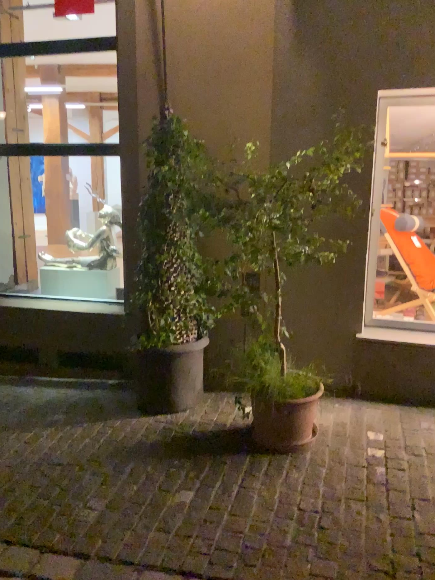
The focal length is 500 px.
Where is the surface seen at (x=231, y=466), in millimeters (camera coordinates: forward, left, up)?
(2925, -80, -1031)

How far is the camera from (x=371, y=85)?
3461mm

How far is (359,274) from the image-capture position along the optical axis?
370 centimetres

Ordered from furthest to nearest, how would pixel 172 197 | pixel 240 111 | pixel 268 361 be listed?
pixel 240 111 → pixel 172 197 → pixel 268 361

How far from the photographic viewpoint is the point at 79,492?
2.71 meters

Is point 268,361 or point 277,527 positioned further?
point 268,361

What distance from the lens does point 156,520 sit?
2.46m

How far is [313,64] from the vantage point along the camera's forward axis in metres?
3.53

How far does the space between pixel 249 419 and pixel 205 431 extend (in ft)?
0.98

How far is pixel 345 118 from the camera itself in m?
3.54

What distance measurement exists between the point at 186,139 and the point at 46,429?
2.22 meters

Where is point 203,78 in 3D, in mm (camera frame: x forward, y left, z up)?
(3758, 109, 1607)

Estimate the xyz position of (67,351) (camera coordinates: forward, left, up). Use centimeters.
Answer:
(452, 136, -56)

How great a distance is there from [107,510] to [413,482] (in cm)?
163

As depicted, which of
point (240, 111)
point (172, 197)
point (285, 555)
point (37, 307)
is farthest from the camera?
point (37, 307)

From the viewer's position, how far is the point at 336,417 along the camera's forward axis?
3.42 m

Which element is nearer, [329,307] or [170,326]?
[170,326]

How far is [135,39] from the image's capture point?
3.81 m

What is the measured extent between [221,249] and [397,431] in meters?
1.64

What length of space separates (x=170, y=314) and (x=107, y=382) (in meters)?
1.12

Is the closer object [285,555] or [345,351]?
[285,555]

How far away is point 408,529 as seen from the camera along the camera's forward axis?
93.2 inches

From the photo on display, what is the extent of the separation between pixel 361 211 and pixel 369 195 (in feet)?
0.43
